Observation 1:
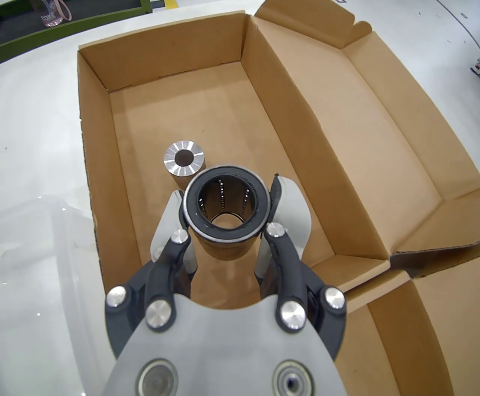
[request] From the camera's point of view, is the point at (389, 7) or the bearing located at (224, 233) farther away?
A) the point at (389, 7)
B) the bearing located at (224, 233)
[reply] A
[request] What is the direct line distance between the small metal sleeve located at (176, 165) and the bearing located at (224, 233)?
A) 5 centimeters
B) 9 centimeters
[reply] B
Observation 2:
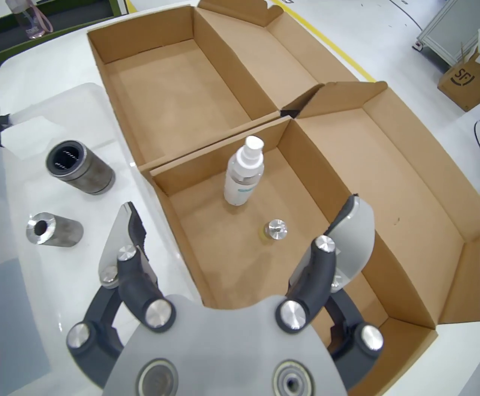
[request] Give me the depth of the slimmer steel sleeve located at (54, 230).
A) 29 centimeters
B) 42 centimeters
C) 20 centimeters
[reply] C
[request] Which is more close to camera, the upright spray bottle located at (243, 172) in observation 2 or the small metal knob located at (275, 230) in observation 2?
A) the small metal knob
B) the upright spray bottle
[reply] B
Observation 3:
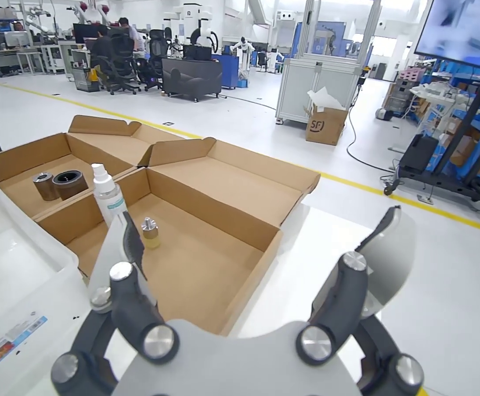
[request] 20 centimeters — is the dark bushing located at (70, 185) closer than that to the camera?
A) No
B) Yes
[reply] A
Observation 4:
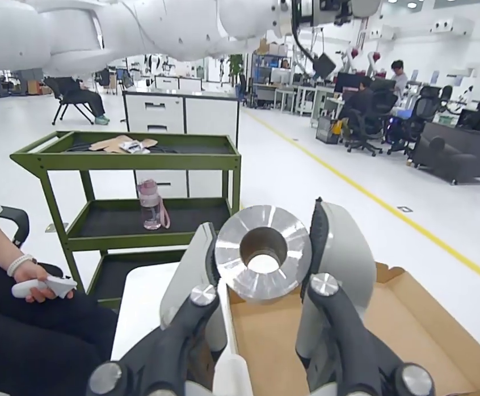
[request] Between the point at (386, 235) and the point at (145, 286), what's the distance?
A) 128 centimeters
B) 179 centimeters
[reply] B
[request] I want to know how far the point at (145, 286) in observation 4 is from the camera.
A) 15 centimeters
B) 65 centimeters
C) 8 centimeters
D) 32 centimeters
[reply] B
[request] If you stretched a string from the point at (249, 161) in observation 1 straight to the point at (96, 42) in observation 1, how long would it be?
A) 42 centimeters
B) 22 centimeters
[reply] B
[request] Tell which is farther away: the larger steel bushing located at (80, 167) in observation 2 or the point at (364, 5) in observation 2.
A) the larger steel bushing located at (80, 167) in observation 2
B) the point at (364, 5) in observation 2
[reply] B
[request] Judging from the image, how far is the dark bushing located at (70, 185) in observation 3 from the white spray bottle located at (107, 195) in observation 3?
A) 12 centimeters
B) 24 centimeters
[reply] A
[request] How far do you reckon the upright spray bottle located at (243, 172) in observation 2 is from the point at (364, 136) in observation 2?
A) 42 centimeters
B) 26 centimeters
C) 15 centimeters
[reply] B
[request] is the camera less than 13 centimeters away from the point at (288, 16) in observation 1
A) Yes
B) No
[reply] B
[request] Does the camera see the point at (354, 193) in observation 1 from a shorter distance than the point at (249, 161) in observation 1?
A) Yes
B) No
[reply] A
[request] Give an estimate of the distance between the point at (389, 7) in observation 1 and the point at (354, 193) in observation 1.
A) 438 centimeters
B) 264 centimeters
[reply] B
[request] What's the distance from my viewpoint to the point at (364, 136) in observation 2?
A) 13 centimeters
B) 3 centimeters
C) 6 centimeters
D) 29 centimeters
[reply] D
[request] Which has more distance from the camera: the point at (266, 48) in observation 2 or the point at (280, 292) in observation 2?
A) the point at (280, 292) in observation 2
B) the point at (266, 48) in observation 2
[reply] B
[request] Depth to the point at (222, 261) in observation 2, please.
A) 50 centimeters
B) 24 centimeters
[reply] B
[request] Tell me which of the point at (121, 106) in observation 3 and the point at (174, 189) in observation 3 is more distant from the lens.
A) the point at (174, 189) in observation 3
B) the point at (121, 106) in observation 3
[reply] B
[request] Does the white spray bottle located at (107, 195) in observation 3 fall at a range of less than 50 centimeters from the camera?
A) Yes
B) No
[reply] A
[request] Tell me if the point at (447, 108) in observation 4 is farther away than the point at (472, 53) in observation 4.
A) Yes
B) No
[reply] B
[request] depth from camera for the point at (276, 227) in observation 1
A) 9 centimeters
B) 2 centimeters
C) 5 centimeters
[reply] A
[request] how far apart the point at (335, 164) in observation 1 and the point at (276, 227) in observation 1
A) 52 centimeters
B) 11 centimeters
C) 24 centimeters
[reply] B
